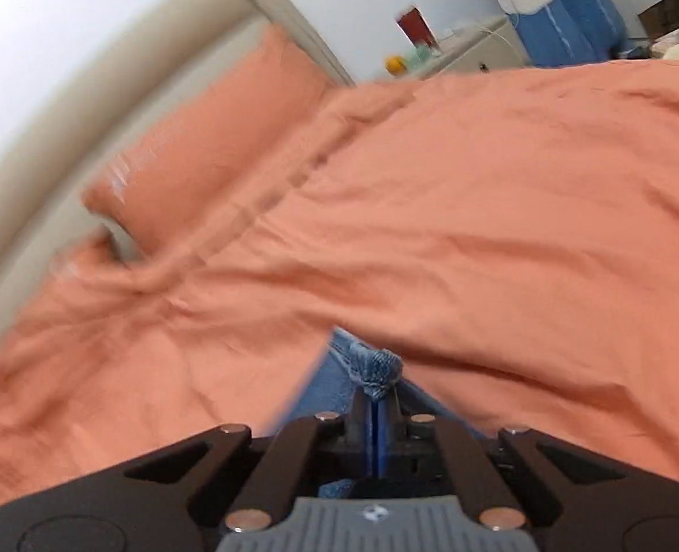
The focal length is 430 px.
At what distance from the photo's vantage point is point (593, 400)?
0.176 metres

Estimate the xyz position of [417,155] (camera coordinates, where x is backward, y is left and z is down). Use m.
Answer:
(-0.491, -0.090, -0.143)

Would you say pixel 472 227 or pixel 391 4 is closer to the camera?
pixel 472 227

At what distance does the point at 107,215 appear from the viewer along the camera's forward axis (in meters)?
0.980

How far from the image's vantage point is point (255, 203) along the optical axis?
0.763 meters

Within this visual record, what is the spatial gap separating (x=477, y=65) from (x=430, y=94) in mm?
555

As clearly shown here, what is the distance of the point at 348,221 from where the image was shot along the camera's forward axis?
0.472 metres

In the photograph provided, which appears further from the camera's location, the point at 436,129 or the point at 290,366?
the point at 436,129

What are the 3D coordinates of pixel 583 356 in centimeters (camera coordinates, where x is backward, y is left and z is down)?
(-18.6, -12.1, 4.0)

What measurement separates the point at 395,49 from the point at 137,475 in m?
1.449

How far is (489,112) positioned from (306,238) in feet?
0.860

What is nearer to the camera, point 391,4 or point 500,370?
point 500,370

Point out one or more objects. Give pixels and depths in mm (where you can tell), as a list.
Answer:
- pants (376, 365)
- nightstand (463, 50): 1078 mm
- beige headboard (93, 93): 980 mm

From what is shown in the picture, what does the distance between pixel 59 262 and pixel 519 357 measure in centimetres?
115.6

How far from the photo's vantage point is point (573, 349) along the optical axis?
0.193 meters

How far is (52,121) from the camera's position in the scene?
95.8 cm

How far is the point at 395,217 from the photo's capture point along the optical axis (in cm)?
40.6

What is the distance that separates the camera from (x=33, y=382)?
2.509 feet
